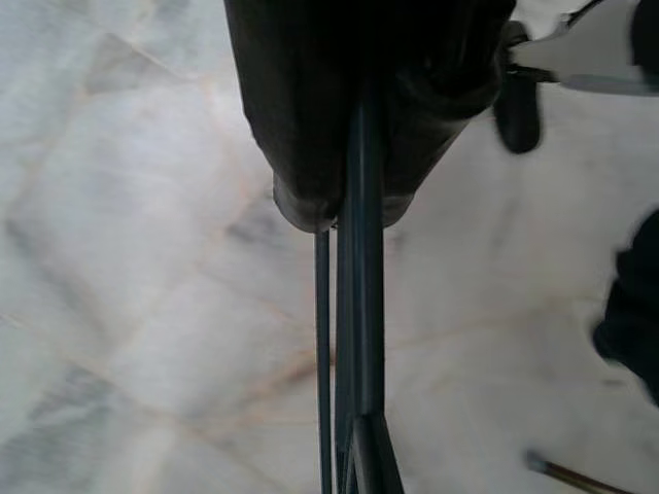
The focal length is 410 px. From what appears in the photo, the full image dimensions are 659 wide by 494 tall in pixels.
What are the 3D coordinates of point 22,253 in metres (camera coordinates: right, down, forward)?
(-0.457, 0.003, 0.604)

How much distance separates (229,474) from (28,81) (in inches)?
25.81

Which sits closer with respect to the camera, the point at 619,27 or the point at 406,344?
the point at 619,27

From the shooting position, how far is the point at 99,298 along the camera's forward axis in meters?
0.61

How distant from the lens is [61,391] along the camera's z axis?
615 millimetres

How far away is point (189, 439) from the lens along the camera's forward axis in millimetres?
628

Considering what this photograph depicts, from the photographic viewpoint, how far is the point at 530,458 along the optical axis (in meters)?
0.68

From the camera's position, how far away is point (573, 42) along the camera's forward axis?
0.43 meters

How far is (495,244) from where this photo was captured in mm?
648

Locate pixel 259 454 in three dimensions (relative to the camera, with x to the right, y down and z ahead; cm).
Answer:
(-11.1, 31.3, 63.5)

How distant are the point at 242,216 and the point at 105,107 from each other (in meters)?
0.26

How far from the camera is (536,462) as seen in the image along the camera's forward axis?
2.197 ft

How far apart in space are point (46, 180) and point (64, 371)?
28.4cm

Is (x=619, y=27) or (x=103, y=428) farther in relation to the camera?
(x=103, y=428)

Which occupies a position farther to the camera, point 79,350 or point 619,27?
point 79,350

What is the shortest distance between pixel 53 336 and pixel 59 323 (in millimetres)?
21

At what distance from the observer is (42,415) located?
0.61 m

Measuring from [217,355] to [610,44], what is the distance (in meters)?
0.60

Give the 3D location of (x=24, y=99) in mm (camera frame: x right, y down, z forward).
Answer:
(-447, -222, 596)

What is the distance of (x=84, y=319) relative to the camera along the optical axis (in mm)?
612

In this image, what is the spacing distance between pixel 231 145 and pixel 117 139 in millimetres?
166
